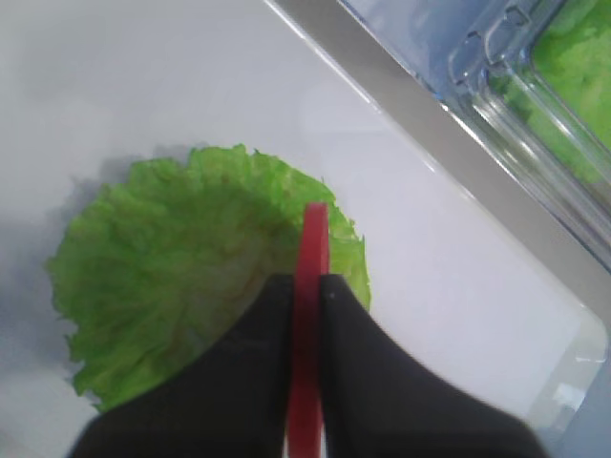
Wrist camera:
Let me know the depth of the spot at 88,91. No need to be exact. 7 in
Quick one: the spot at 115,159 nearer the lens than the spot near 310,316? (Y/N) N
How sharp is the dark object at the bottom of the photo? Blurry and out of focus.
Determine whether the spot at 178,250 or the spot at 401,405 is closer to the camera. The spot at 401,405
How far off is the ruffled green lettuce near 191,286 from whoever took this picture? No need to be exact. 7 in
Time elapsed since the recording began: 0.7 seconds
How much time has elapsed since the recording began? The elapsed time is 0.7 seconds.
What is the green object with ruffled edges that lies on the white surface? It is a piece of lettuce.
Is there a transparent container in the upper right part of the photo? Yes, a transparent container is partly visible in the upper right.
